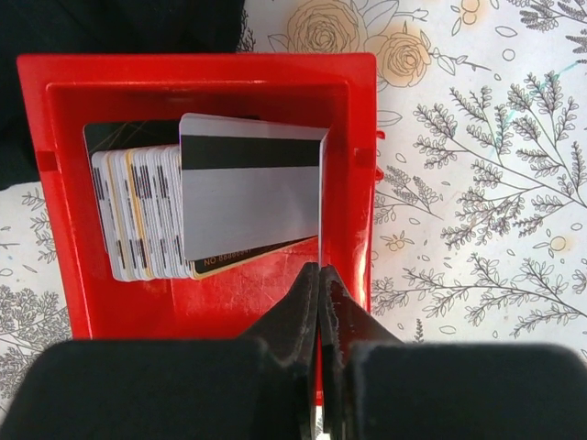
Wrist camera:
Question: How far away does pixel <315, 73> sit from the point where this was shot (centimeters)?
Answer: 13.2

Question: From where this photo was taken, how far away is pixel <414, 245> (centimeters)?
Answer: 22.5

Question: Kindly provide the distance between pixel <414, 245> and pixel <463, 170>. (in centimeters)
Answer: 5.0

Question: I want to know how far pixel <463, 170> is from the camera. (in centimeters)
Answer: 21.2

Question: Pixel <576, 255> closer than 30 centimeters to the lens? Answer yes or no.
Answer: Yes.

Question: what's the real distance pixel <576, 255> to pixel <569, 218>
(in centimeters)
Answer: 2.4

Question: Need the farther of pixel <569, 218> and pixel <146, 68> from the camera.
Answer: pixel <569, 218>

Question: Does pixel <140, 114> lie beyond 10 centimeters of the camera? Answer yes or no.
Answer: Yes.

